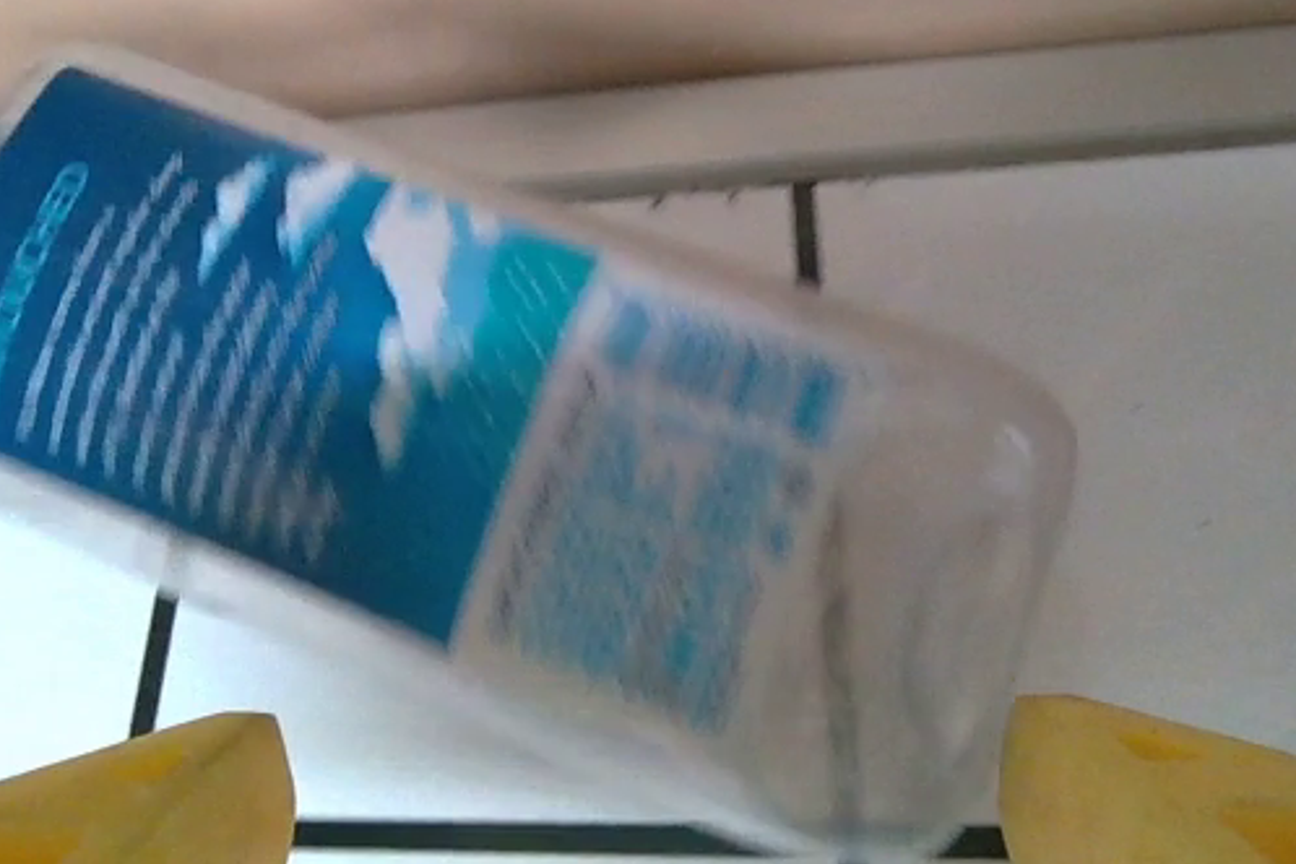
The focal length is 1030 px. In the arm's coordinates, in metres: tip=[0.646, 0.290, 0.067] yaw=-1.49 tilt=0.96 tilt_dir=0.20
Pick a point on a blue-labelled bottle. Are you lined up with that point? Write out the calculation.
Blue-labelled bottle: pixel (709, 526)
Spot straight below the gripper: (696, 806)
Offset right in the image ≈ 0.009 m
Offset up in the image ≈ 0.019 m
Image right, in the arm's axes = (cos(yaw), sin(yaw)) = (cos(-1.49), sin(-1.49)) = (0.081, -0.997)
Image up, in the arm's axes = (-sin(yaw), cos(yaw)) = (0.997, 0.081)
Move = offset right × image right + offset up × image up = 0.009 × (0.081, -0.997) + 0.019 × (0.997, 0.081) = (0.020, -0.007) m
Goal = tip + move = (0.646, 0.290) + (0.020, -0.007) = (0.666, 0.283) m
Length of the move = √(0.020² + (-0.007)²) = 0.021 m
Lined up (within 0.02 m)? 0.021 ≥ 0.02, so no
